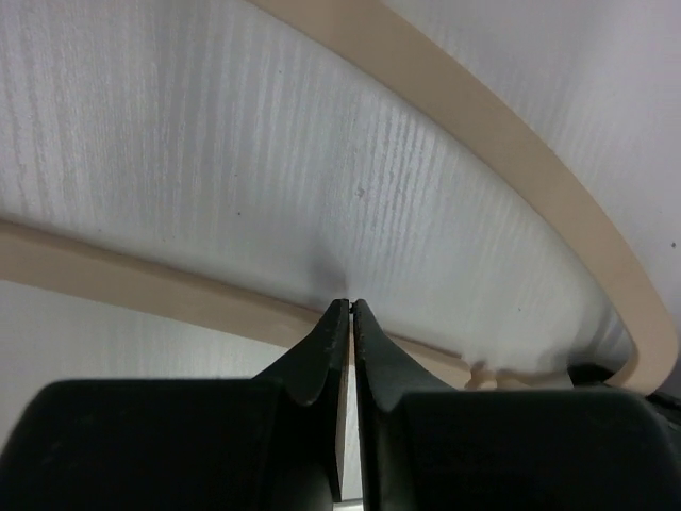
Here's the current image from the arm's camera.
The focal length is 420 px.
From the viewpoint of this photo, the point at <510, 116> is 13.0 cm away.
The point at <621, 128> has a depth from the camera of 14.7 cm.
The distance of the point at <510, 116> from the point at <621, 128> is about 5.0 cm.
